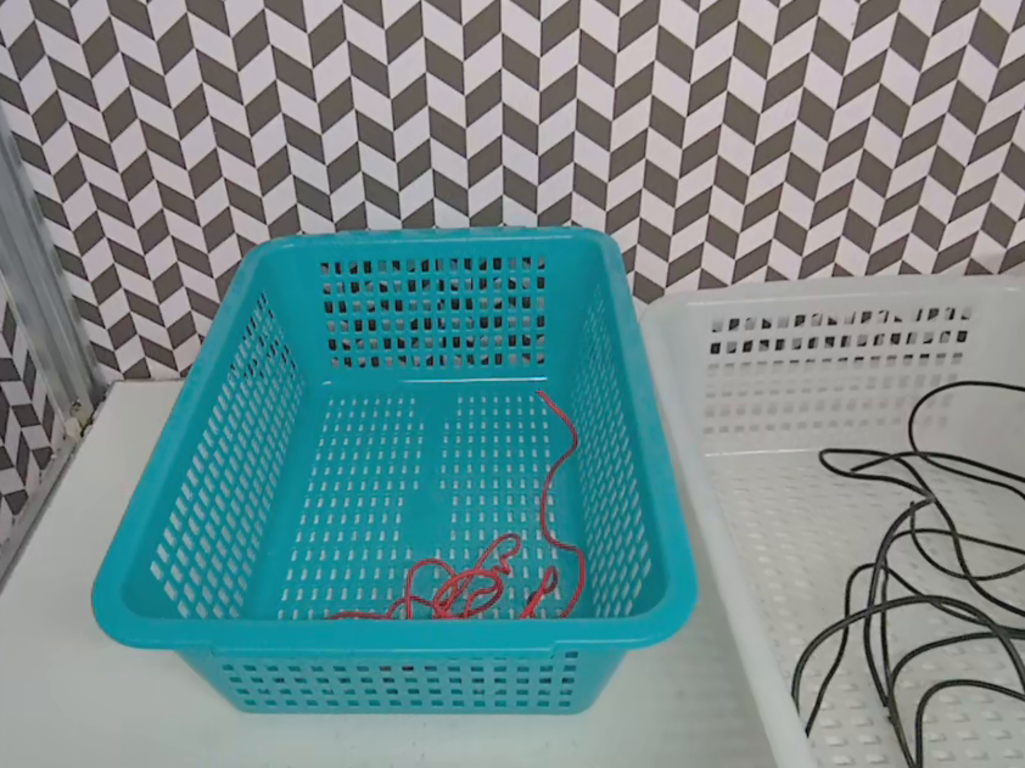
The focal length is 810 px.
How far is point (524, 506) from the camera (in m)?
0.547
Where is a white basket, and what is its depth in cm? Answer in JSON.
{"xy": [788, 370], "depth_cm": 56.4}
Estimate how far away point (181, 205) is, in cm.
62.6
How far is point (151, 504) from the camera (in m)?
0.397
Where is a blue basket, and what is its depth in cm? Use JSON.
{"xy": [367, 436], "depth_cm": 61.5}
